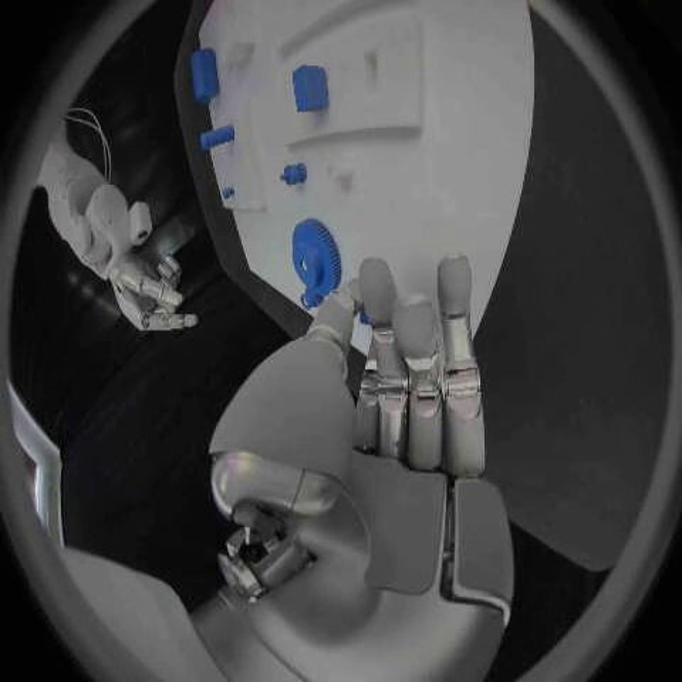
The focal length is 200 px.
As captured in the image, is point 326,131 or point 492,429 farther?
point 492,429

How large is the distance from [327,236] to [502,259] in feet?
0.455

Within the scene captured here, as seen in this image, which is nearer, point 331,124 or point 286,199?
point 331,124

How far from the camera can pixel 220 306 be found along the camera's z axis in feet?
3.308

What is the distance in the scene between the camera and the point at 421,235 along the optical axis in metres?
0.117

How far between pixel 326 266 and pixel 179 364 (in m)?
1.063

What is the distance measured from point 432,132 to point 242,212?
0.953 ft

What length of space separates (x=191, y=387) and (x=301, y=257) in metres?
0.863

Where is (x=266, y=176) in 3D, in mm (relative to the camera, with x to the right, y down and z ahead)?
(-91, -155, 188)

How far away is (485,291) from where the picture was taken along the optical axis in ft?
0.347

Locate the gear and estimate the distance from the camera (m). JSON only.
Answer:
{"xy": [318, 256], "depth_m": 0.177}

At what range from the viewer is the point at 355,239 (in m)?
0.157

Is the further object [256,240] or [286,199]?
[256,240]

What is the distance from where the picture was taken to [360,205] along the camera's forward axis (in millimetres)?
136

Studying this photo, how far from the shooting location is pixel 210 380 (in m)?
0.719

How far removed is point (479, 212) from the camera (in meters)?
0.085

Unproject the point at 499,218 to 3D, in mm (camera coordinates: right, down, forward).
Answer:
(84, -54, 78)

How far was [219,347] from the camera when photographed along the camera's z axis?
824 mm
